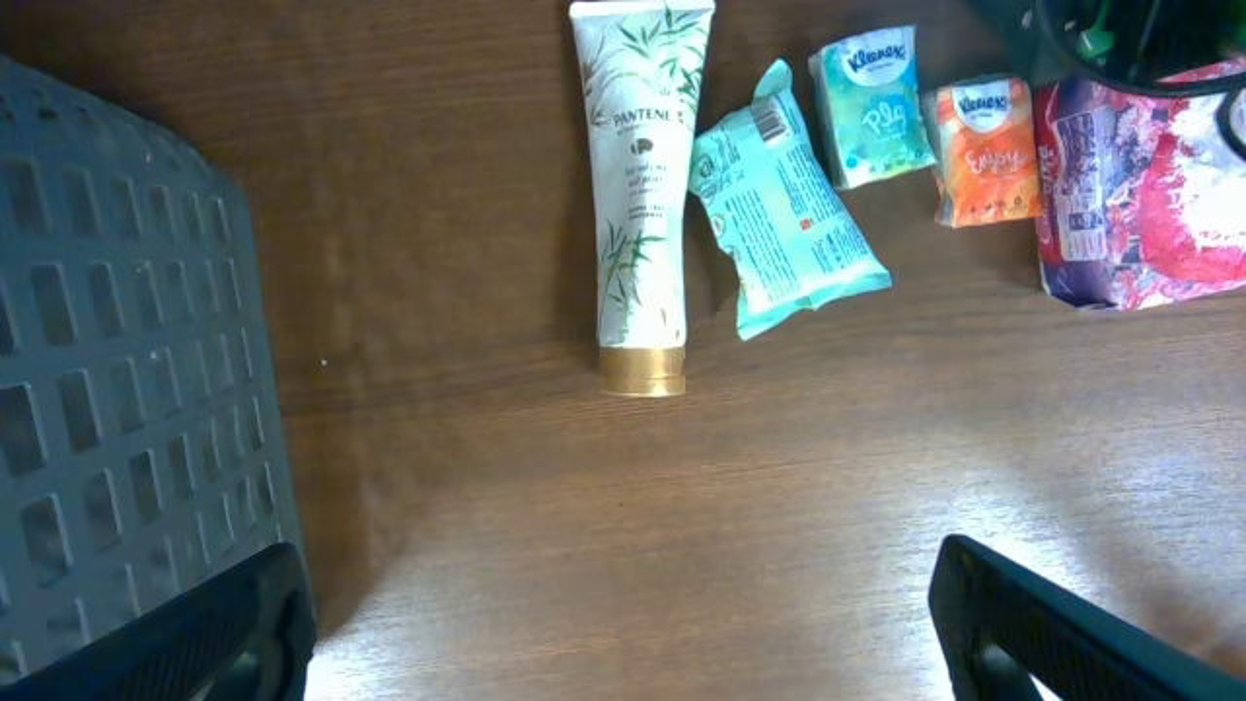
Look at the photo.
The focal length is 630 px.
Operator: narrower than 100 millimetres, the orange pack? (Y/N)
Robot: Y
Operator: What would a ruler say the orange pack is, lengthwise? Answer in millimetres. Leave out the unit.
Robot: 73
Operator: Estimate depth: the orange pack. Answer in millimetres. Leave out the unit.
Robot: 329
